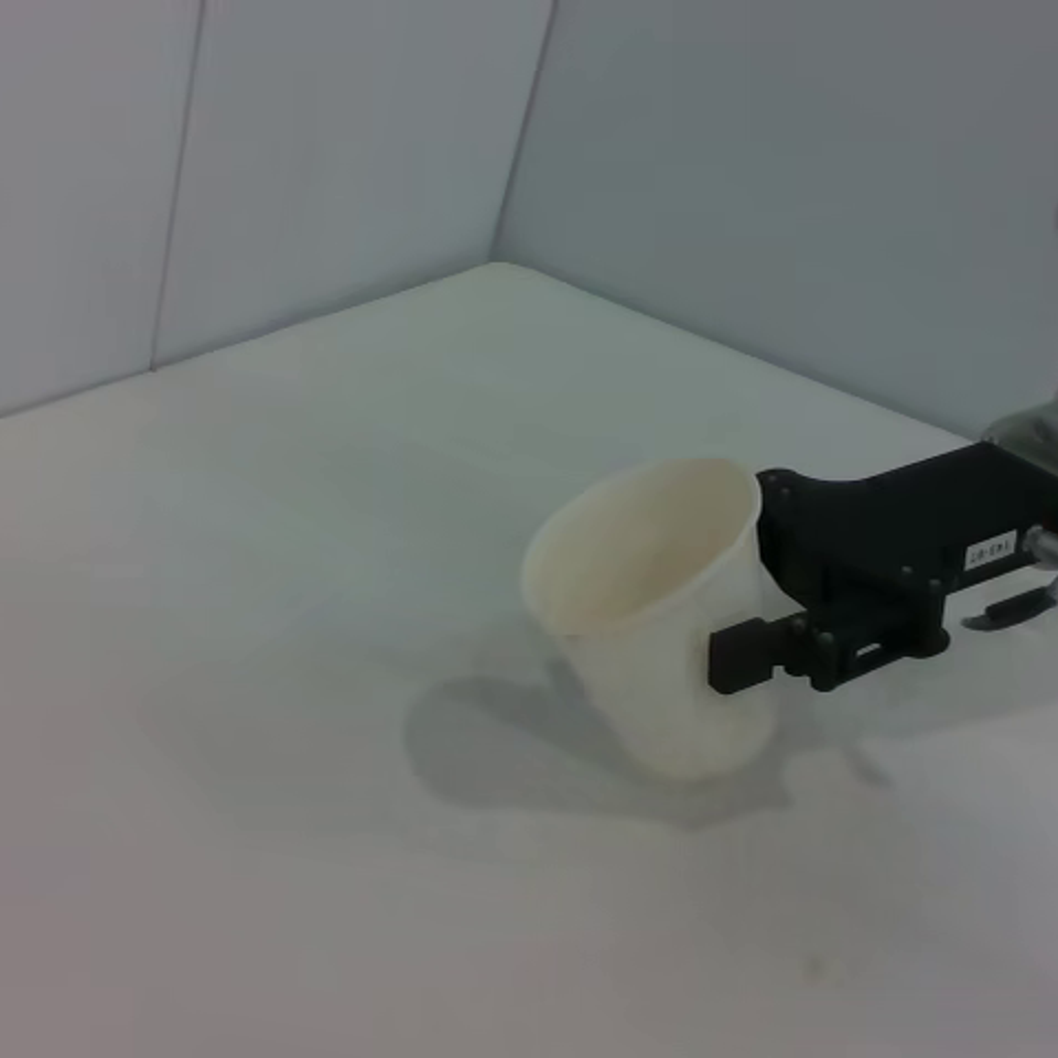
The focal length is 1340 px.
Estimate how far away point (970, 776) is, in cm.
52.7
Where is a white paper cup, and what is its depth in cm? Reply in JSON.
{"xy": [642, 567], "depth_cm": 45.0}
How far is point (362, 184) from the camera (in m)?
0.788
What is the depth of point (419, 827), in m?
0.412
